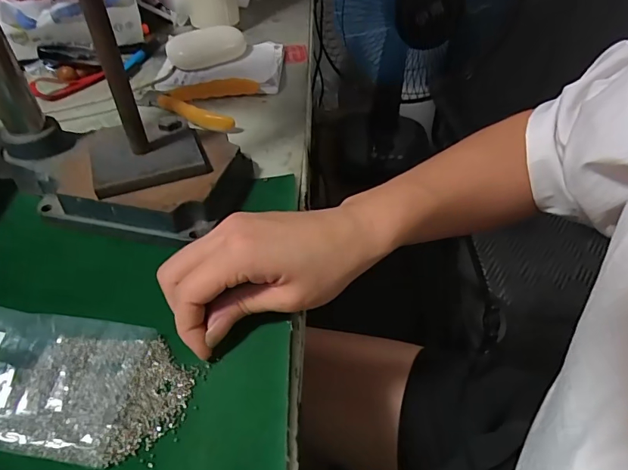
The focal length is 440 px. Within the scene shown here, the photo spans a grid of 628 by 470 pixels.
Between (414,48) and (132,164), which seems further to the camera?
(414,48)

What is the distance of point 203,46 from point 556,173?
410mm

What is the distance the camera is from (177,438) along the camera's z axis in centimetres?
23.0

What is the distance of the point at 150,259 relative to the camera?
31.4 centimetres

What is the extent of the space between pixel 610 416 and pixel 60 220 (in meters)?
0.360

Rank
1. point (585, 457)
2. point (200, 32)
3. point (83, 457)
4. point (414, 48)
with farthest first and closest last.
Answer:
1. point (414, 48)
2. point (200, 32)
3. point (83, 457)
4. point (585, 457)

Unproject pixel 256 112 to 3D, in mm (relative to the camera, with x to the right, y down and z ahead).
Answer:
(-61, -131, 468)

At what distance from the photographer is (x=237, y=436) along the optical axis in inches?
8.98

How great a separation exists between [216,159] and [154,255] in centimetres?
8.9

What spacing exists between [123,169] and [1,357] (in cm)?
15.0

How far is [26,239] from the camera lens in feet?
1.125

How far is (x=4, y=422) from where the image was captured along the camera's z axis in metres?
0.223

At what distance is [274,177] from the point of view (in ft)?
1.249

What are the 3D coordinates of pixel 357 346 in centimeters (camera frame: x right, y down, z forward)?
(4.5, 11.6, 45.7)

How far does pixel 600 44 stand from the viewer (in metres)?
1.053

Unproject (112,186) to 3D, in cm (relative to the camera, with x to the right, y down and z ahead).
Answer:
(-14.4, -3.5, 31.3)

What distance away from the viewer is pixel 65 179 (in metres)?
0.333

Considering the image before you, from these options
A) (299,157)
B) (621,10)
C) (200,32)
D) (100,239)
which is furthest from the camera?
(621,10)

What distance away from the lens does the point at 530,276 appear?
2.587 feet

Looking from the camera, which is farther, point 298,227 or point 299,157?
point 299,157

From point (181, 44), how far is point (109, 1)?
99mm

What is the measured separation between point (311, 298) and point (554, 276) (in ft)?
2.292

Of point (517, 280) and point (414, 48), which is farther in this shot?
point (517, 280)
